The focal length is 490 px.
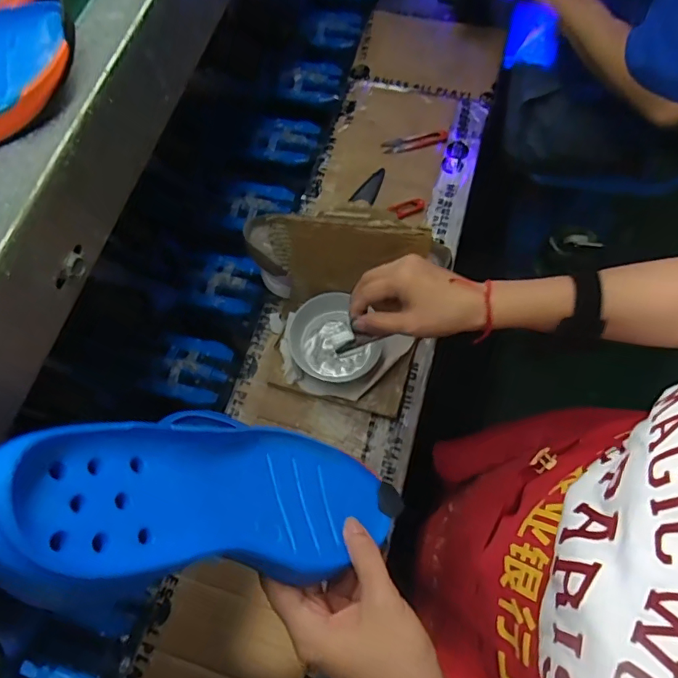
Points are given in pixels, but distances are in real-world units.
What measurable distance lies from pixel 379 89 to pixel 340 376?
0.520 m

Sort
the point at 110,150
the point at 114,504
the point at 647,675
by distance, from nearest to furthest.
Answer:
the point at 647,675, the point at 114,504, the point at 110,150

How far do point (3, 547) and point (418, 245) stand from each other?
17.34 inches

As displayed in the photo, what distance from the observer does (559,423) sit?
0.577 m

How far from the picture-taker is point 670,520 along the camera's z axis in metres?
0.219

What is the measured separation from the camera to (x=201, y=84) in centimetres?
79.8

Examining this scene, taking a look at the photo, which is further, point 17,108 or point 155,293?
point 155,293

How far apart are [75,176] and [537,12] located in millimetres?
980

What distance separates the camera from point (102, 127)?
1.080 ft

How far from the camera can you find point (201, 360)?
0.682 metres

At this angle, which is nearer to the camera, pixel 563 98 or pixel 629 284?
pixel 629 284

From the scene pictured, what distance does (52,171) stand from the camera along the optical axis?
0.293m

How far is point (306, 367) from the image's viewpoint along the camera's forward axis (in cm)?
57.7

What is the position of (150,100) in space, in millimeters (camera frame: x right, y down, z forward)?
(-147, -186, 379)

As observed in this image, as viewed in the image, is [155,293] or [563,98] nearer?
[155,293]

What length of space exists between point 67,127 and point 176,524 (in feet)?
0.818

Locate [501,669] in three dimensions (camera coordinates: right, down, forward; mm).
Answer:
(125, 254, 374)

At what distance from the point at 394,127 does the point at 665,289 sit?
55.9cm

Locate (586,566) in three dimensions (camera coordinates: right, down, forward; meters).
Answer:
(0.129, 0.118, 0.253)

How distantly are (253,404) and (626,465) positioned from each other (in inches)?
17.16

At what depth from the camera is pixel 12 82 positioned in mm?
296

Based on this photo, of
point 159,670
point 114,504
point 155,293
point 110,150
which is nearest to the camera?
point 114,504

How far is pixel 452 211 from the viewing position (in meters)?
0.724
